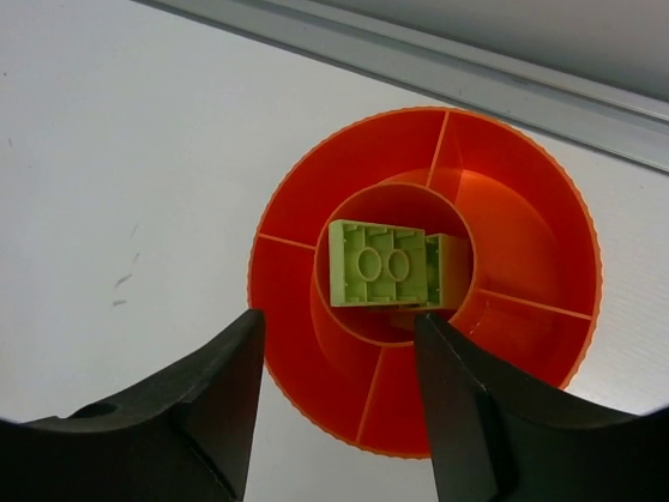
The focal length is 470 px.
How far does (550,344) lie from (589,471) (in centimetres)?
17.7

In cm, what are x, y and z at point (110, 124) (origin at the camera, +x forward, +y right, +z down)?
(40.4, -19.0, -10.8)

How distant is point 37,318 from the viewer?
390 millimetres

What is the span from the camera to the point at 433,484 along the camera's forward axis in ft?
0.862

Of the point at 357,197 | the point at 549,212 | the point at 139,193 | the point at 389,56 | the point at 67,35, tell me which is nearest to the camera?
the point at 357,197

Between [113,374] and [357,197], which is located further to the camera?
[113,374]

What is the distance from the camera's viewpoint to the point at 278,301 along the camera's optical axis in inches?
9.12

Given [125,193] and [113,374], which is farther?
[125,193]

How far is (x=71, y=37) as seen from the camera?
44.4 centimetres

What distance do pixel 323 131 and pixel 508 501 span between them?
293 mm

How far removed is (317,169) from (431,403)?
139 mm

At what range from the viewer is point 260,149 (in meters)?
0.347

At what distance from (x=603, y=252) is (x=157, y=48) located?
377 millimetres

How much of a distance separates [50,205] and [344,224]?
0.341 metres

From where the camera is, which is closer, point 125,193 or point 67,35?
point 125,193

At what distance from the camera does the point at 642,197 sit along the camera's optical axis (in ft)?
0.835

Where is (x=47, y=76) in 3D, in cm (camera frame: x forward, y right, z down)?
(44.5, -26.9, -16.4)

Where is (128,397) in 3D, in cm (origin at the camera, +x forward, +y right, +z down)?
(8.2, -3.6, 2.5)

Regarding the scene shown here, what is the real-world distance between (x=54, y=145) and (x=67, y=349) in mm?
183

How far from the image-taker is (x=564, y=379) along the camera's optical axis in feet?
0.552

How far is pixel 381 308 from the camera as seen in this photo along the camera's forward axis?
0.709 feet

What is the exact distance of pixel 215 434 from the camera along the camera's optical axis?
0.090m

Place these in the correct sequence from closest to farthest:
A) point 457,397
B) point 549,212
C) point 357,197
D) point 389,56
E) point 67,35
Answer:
point 457,397 → point 357,197 → point 549,212 → point 389,56 → point 67,35
